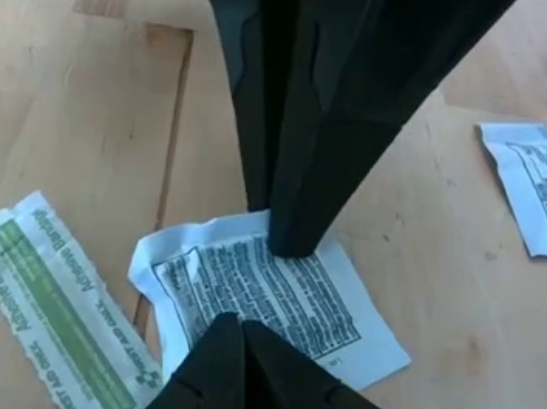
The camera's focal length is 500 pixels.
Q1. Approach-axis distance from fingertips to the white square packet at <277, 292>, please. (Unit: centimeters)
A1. 1.2 cm

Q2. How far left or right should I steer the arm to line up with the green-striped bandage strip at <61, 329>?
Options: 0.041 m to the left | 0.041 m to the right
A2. 0.041 m to the left

